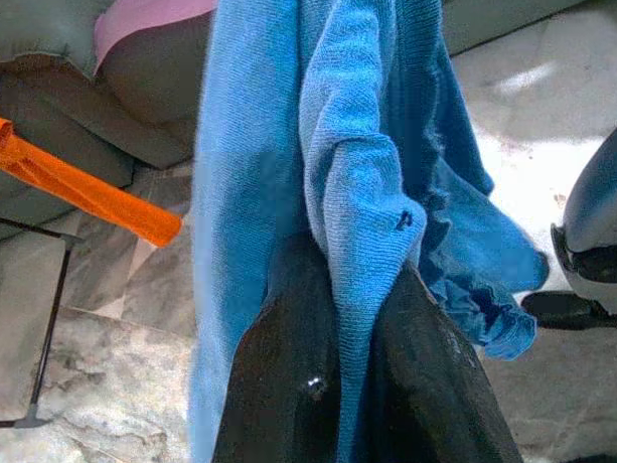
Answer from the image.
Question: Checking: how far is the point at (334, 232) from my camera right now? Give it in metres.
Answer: Roughly 0.067 m

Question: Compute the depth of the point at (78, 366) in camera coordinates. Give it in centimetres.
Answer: Roughly 108.3 cm

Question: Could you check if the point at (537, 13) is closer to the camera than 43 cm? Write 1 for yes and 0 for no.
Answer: 0

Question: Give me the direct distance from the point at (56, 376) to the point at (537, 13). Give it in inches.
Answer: Roughly 60.4 in

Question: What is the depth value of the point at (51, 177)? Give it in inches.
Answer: Roughly 31.5 in

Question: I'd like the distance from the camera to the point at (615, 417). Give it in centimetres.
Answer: Roughly 60.7 cm

